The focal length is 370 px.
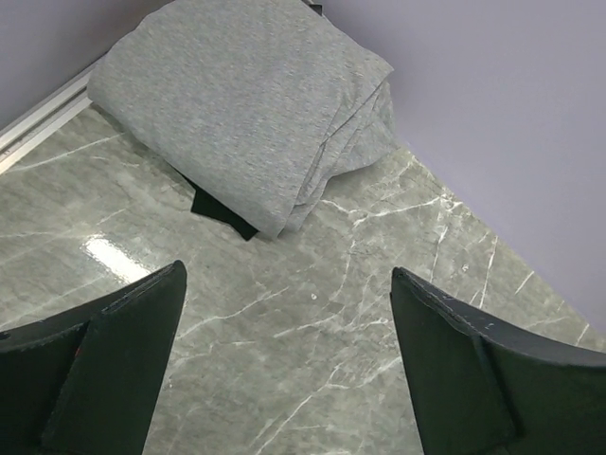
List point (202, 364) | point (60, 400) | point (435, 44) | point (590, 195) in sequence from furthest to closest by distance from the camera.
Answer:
point (590, 195) > point (435, 44) > point (202, 364) > point (60, 400)

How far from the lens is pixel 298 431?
0.398 m

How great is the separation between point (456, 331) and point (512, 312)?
572 millimetres

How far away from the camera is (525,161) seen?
477 mm

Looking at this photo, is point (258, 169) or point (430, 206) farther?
point (430, 206)

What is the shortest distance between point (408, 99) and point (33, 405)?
1.697 ft

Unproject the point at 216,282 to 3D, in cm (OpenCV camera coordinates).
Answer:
(-9.2, 5.7, 39.9)

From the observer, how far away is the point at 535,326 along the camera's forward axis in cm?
58.2

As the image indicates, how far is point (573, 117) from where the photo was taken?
1.332ft

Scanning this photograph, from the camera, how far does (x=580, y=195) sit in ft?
1.544

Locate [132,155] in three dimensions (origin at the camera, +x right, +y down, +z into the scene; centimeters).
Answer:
(-18.1, -7.9, 39.3)

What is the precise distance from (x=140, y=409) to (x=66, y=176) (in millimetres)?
332

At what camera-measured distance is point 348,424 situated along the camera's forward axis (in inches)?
16.61

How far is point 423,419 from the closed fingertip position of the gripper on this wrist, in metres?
0.070

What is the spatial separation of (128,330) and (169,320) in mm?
31

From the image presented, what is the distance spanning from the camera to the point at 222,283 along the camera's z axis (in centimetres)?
40.1

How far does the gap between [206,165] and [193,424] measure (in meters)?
0.254

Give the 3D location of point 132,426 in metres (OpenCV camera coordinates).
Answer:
(-0.048, 0.056, 0.104)

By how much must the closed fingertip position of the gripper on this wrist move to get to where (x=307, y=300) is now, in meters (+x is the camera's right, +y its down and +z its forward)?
(0.012, 0.066, 0.287)

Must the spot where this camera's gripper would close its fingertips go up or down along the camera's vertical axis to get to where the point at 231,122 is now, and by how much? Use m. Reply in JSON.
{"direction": "up", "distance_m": 0.126}

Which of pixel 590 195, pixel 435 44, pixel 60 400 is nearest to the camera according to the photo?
pixel 60 400

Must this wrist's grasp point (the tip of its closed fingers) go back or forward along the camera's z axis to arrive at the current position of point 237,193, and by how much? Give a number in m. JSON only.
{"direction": "forward", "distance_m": 0.229}

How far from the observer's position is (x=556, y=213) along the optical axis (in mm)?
510

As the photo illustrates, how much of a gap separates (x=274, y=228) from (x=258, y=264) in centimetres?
5.1

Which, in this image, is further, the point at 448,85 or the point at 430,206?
the point at 430,206

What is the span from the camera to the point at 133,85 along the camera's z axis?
0.359 meters

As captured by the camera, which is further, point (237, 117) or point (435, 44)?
point (435, 44)
